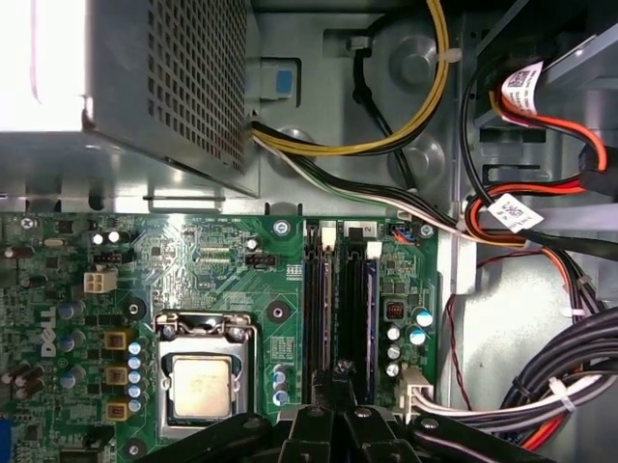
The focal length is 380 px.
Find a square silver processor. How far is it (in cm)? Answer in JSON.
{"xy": [200, 391], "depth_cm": 19.2}
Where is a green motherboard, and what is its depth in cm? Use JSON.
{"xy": [153, 327], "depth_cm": 19.6}
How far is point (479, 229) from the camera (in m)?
0.17
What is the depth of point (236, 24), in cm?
14.5
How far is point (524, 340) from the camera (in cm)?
20.8
